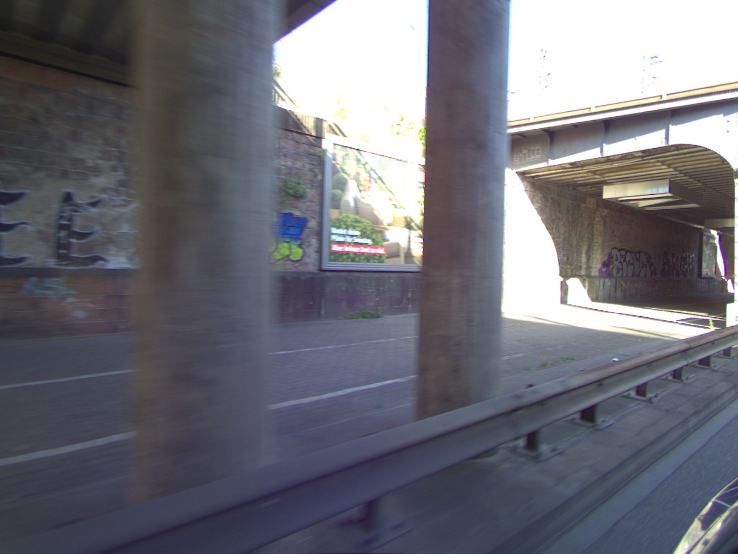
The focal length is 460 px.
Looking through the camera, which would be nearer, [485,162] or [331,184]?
[485,162]

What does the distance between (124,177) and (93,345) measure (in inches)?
106

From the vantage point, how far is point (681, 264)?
89.9ft

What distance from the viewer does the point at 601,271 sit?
19974 millimetres

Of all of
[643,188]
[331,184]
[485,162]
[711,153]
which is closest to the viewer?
[485,162]

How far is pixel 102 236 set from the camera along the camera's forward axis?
23.8ft

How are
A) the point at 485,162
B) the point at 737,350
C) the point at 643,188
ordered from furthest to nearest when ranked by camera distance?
the point at 643,188 > the point at 737,350 > the point at 485,162

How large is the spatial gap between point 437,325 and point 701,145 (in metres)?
8.90

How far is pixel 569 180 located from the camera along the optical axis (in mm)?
17133

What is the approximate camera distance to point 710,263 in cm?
3091

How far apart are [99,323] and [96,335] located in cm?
19

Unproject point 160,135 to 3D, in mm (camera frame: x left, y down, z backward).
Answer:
(861, -560, -1863)

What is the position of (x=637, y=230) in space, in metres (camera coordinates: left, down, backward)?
(-13.02, -2.20, -22.56)

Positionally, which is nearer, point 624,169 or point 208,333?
point 208,333

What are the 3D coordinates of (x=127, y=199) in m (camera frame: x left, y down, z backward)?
(3.98, -1.23, -7.43)

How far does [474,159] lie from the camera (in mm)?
3237

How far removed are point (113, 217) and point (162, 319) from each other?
5.88 feet

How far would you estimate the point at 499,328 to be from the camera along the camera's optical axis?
9.62 meters

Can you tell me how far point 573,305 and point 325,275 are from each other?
9830 millimetres

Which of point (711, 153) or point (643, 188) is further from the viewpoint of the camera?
point (643, 188)

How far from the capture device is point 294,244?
9.66m

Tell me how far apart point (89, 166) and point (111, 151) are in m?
0.41

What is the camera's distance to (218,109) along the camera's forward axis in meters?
1.90
